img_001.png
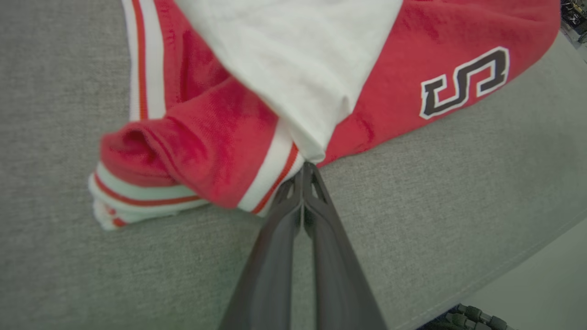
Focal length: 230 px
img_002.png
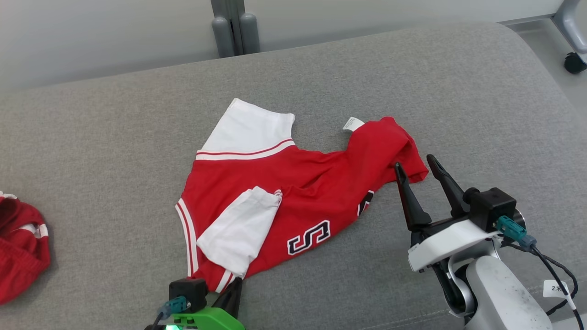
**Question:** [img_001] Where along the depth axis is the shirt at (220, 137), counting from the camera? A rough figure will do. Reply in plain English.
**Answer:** The distance between the camera and the shirt at (220, 137) comes out to 9 cm.

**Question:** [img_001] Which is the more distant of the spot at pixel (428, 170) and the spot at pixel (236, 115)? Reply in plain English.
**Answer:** In terms of distance to the camera, between the spot at pixel (428, 170) and the spot at pixel (236, 115) the larger belongs to the spot at pixel (428, 170).

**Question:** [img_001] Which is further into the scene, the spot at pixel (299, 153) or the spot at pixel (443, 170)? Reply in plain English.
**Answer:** For the spot at pixel (299, 153) versus the spot at pixel (443, 170), the deeper object is the spot at pixel (443, 170).

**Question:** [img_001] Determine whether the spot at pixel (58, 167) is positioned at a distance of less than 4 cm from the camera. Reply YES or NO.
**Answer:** NO

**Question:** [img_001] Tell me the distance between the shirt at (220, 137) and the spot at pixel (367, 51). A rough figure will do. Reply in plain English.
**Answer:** The 3D distance between the shirt at (220, 137) and the spot at pixel (367, 51) comes to 9 cm.

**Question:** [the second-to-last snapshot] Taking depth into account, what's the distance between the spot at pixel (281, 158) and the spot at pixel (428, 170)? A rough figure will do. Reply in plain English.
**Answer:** Measured point to point, the spot at pixel (281, 158) and the spot at pixel (428, 170) are 10 cm apart.

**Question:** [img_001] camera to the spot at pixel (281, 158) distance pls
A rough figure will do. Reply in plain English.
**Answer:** The camera is separated from the spot at pixel (281, 158) by 9 cm.

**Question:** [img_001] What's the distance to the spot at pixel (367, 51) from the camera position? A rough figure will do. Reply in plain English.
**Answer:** The distance from the camera to the spot at pixel (367, 51) is 11 cm.

